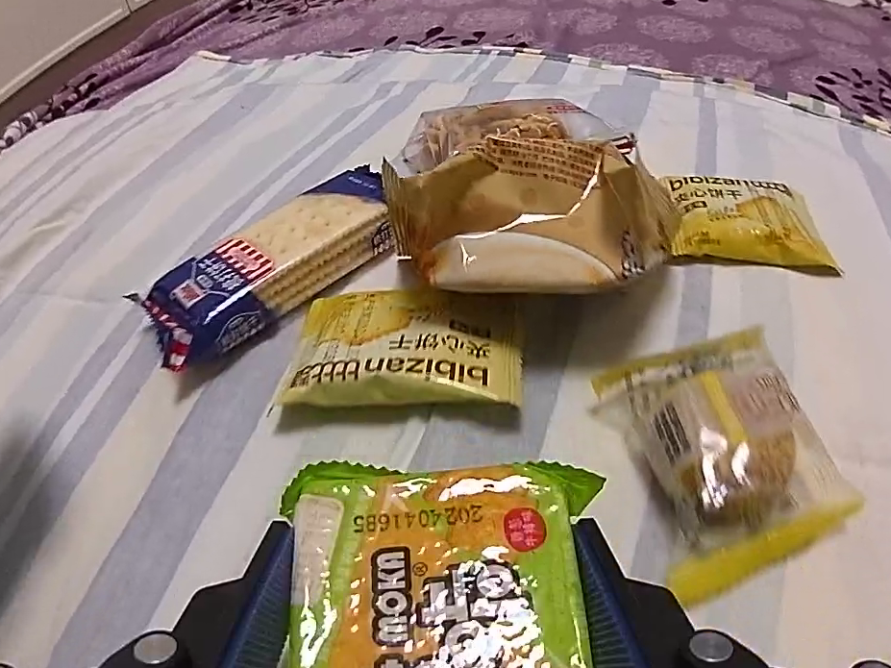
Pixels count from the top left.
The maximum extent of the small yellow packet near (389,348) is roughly 7.0 centimeters.
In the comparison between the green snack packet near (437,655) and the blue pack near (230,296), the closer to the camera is the green snack packet.
